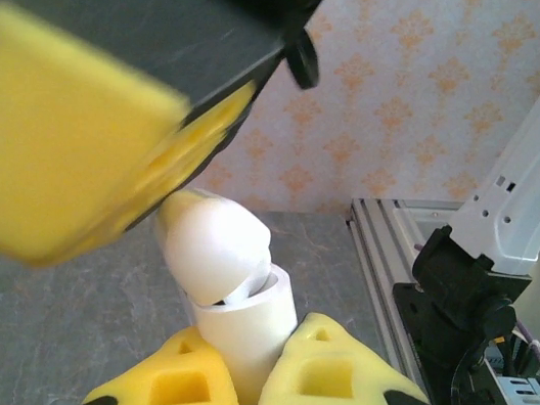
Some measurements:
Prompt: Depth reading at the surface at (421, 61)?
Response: 59.8 cm

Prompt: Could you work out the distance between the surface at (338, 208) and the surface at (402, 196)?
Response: 11.3 cm

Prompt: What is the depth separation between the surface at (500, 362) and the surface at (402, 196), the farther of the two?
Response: 26.8 cm

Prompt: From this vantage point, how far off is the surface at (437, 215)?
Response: 69.4 cm

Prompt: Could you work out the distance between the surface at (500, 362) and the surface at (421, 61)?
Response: 40.9 cm

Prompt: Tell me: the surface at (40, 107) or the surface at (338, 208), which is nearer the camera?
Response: the surface at (40, 107)

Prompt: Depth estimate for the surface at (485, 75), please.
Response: 61.1 cm

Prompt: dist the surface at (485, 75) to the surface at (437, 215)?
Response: 23.0 cm

